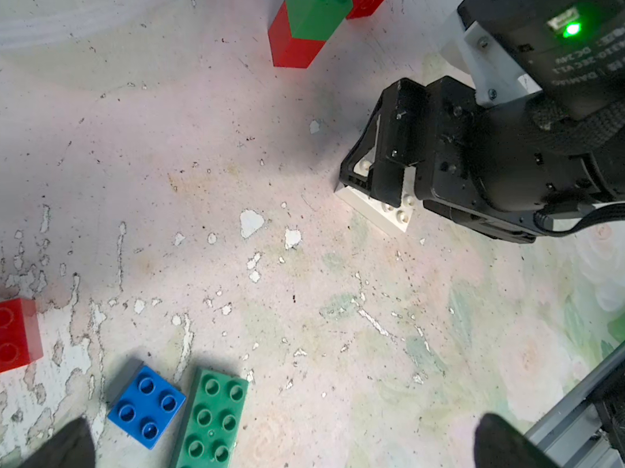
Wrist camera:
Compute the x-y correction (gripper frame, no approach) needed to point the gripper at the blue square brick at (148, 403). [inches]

left by 3.1in, down by 4.3in

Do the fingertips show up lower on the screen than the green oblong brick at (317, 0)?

yes

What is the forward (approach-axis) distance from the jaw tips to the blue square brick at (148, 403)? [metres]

0.088m

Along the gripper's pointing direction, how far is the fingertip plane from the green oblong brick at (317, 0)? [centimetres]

23.5cm

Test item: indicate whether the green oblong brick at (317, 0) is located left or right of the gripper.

right

